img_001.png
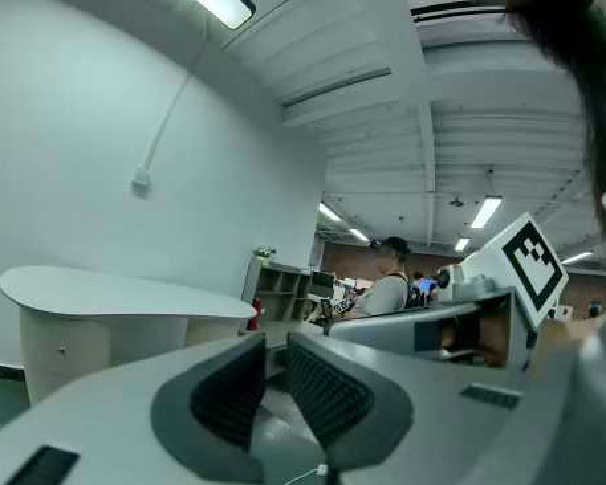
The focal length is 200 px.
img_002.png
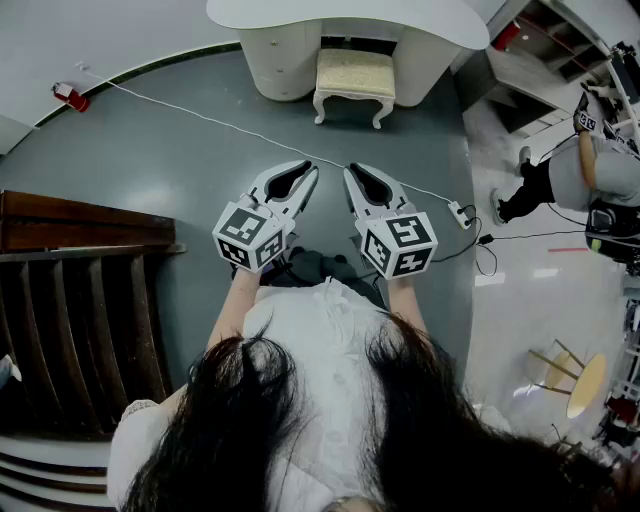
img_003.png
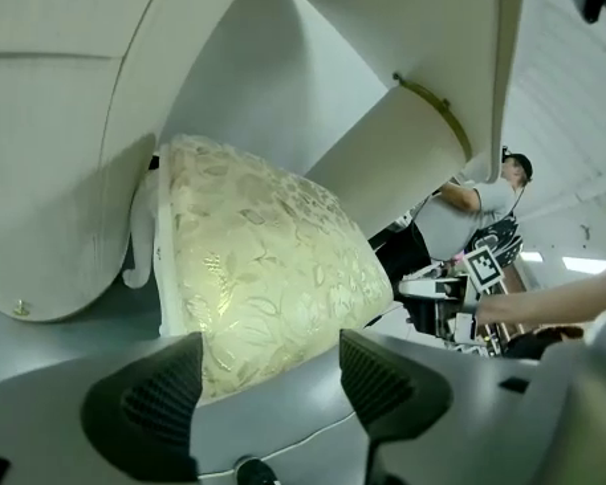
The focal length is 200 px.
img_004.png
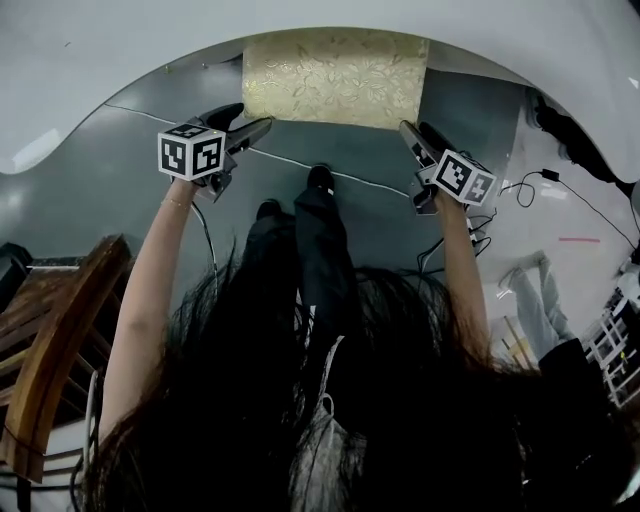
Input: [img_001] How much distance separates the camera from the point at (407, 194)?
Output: 2.907 metres.
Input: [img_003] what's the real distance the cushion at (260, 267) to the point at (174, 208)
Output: 0.086 metres.
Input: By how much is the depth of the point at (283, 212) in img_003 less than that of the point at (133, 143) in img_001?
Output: 0.656 metres.
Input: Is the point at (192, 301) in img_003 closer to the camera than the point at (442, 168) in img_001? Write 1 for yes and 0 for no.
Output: 1
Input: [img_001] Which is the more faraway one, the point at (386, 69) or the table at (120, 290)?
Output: The point at (386, 69).
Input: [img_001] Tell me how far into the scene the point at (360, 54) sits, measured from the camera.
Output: 1.163 metres.
